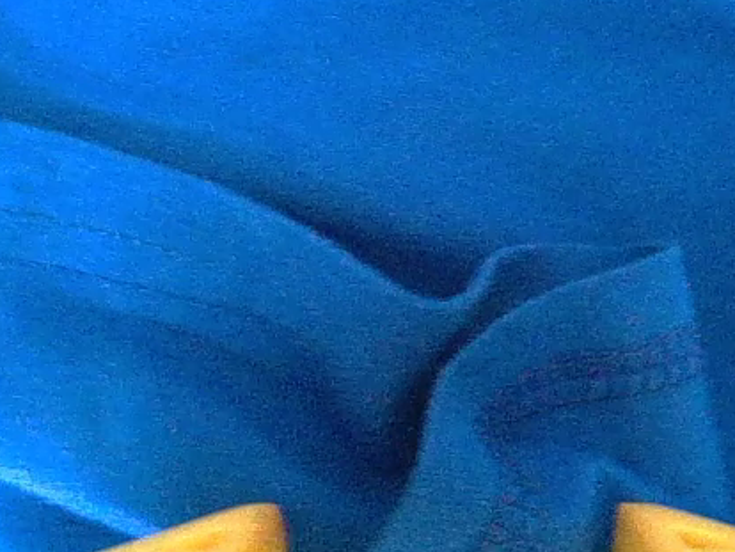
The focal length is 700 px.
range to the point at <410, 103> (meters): 0.10
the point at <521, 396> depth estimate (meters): 0.09
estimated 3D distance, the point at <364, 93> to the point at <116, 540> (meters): 0.07
